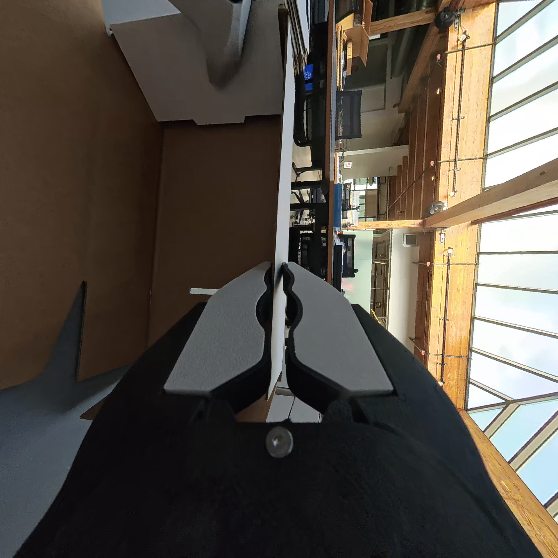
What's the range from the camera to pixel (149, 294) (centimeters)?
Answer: Estimated at 17.5 cm.
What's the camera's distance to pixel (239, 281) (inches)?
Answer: Its depth is about 4.3 in.
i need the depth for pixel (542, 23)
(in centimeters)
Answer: About 456.1 cm from the camera.
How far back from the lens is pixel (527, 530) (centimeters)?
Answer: 330.0 cm or so.
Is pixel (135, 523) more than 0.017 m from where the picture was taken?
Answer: yes
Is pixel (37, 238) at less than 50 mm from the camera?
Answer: no
